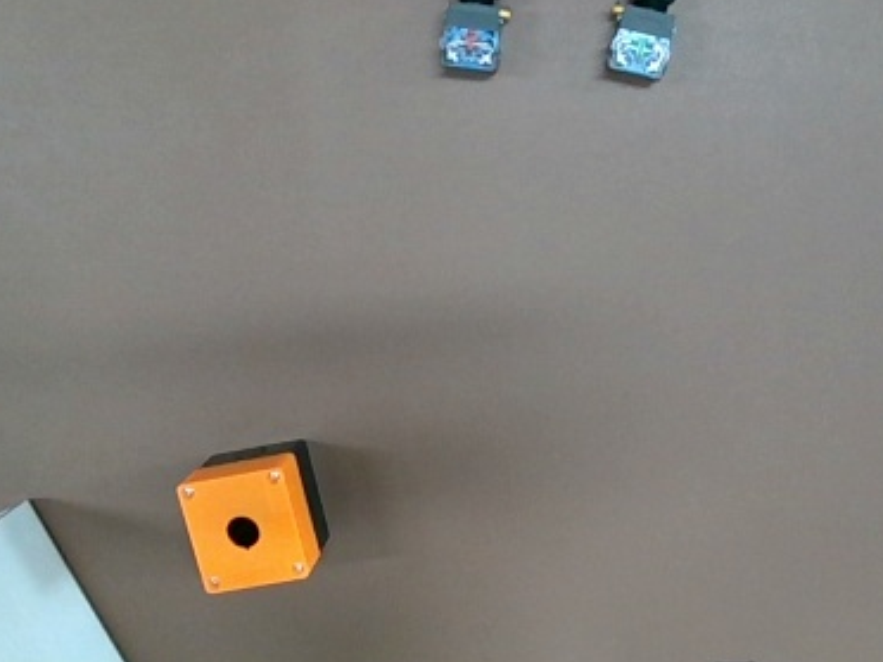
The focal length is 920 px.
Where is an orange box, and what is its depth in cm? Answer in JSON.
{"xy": [252, 511], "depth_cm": 59.2}
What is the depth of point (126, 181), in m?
0.613
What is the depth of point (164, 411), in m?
0.645
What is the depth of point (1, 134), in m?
0.609
